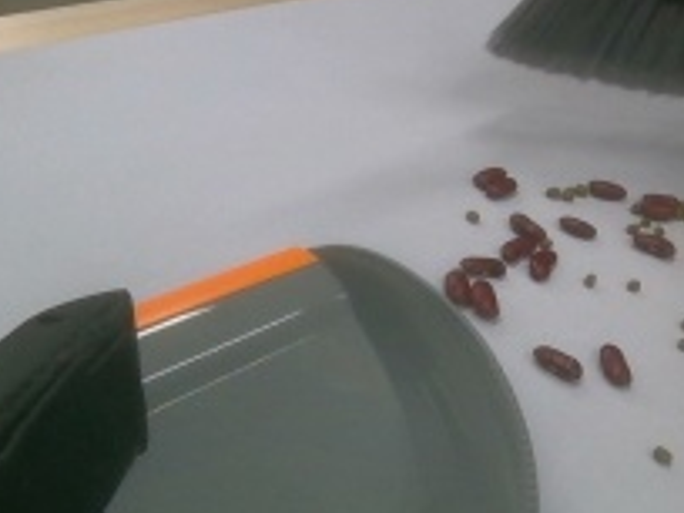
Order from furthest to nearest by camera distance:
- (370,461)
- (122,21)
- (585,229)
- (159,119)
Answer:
(122,21), (159,119), (585,229), (370,461)

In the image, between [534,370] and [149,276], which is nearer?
[534,370]

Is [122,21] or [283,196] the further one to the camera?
[122,21]

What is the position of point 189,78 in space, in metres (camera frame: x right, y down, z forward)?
(-0.073, -0.086, 0.363)

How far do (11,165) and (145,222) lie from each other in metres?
0.067

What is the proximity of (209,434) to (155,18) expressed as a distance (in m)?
0.348

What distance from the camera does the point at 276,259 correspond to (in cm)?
24.8

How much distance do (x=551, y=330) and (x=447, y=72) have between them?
0.647 ft

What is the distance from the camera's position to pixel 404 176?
0.305m

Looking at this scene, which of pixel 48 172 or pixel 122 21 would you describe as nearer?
pixel 48 172

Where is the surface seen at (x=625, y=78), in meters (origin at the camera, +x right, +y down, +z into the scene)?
(0.157, -0.098, 0.395)

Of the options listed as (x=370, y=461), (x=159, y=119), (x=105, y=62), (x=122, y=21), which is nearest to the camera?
(x=370, y=461)

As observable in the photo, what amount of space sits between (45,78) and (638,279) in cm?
27.8

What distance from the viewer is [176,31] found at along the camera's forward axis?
0.404 m

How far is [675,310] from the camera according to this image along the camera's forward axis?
0.246m

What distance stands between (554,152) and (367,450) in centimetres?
19.2

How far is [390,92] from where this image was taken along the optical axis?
0.365 meters

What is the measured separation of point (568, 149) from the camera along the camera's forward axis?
33.1 cm

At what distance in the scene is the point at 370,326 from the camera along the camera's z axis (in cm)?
22.2

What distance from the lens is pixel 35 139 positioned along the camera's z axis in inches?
12.17

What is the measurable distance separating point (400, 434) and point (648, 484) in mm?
68

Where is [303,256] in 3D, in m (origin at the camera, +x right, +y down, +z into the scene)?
(-0.012, 0.000, 0.249)

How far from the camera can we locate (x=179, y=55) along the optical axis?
1.254ft
